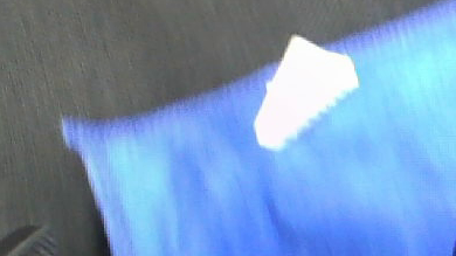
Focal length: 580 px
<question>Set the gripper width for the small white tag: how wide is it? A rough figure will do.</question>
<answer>0.02 meters.</answer>
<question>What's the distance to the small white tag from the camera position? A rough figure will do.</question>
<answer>0.18 meters.</answer>
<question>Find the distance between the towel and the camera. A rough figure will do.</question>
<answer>0.16 meters.</answer>
